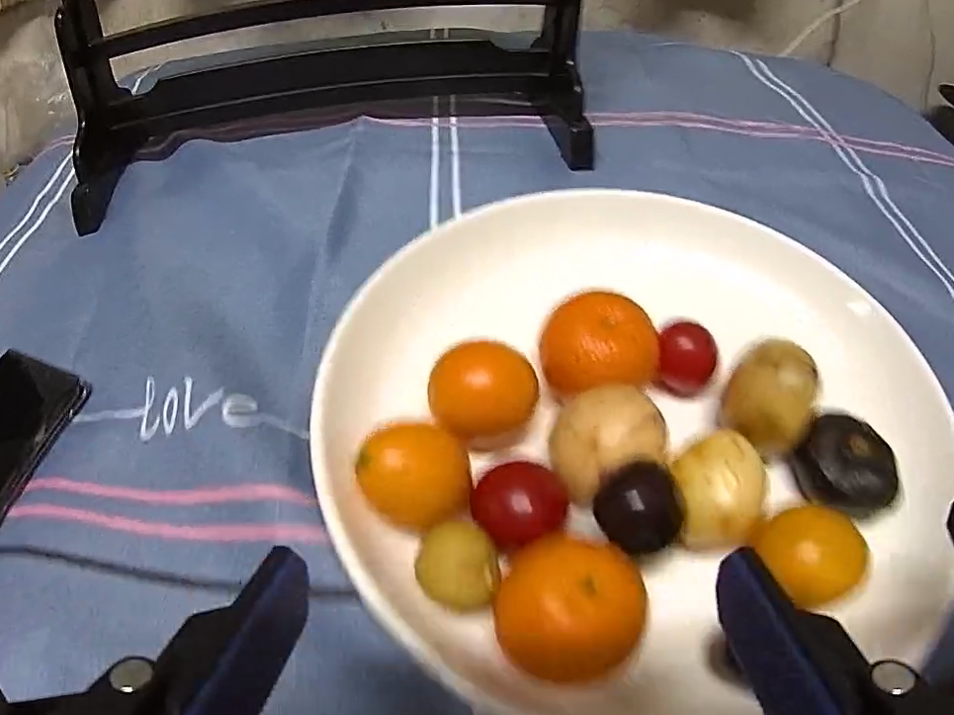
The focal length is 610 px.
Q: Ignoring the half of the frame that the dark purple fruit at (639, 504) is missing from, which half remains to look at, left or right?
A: right
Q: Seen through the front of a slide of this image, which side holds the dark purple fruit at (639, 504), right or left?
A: right
